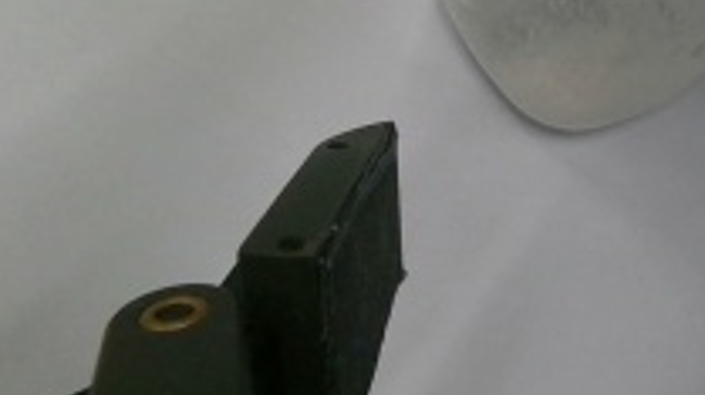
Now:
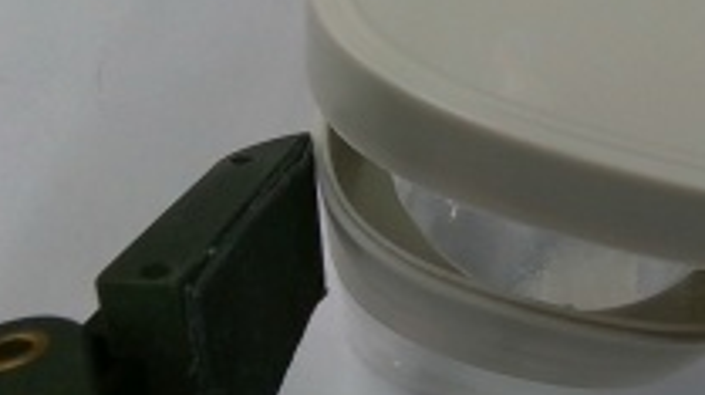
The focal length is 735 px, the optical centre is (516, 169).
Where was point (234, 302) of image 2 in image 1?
on the gripper
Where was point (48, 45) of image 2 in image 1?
out of view
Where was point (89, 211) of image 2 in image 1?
out of view
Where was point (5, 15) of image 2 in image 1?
out of view
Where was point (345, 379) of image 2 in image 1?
out of view
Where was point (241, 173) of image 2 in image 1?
on the gripper
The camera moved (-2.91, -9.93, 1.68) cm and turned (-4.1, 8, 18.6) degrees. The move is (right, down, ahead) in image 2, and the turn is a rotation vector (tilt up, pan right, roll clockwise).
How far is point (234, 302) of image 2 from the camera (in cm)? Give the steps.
In image 1: it moves with the camera, so can't triangulate
Estimated depth ≈ 7.5 cm
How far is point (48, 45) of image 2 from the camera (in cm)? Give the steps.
In image 1: out of view, so can't triangulate
Estimated depth ≈ 20.6 cm
